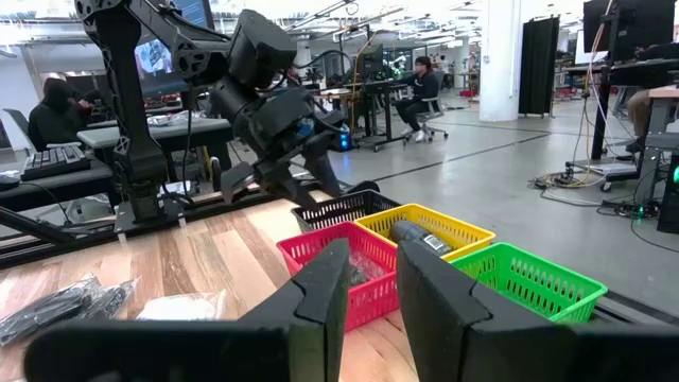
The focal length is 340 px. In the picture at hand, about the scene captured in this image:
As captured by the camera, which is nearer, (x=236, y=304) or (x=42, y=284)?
(x=236, y=304)

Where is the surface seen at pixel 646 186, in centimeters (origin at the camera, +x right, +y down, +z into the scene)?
(220.4, -4.2, 245.6)

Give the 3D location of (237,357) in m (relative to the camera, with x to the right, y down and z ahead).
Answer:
(-0.011, 0.017, 0.036)

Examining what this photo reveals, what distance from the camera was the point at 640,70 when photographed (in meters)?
2.448

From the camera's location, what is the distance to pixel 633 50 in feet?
8.125

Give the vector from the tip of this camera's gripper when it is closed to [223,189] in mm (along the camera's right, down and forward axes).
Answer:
(-139, -21, 265)

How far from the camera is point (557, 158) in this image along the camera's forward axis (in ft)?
12.377

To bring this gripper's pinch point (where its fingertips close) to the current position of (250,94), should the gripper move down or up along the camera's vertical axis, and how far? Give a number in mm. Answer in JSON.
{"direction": "up", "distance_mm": 138}

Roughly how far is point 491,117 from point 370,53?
2156 mm

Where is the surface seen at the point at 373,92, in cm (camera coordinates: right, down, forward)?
(42.1, -128.6, 445.3)

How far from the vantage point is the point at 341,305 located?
80 millimetres

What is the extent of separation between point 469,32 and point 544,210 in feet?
11.825

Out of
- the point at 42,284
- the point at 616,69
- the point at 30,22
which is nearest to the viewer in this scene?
the point at 42,284

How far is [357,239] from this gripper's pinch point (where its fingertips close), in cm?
37.0

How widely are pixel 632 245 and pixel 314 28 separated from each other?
13.899ft

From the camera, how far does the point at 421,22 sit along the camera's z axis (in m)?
4.945

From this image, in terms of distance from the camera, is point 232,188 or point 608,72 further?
point 608,72

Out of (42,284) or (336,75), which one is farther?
(336,75)

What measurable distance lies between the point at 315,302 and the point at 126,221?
0.731 meters

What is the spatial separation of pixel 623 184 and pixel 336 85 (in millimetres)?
3270

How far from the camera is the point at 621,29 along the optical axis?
2473mm

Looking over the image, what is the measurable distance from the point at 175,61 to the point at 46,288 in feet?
1.263

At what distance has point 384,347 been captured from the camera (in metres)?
0.333

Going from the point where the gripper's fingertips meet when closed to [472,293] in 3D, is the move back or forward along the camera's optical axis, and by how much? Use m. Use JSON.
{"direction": "back", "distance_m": 0.040}

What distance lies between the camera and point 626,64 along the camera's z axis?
2.473 metres

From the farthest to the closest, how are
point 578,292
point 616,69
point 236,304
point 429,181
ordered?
point 429,181
point 616,69
point 236,304
point 578,292

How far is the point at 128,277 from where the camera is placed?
50.9 centimetres
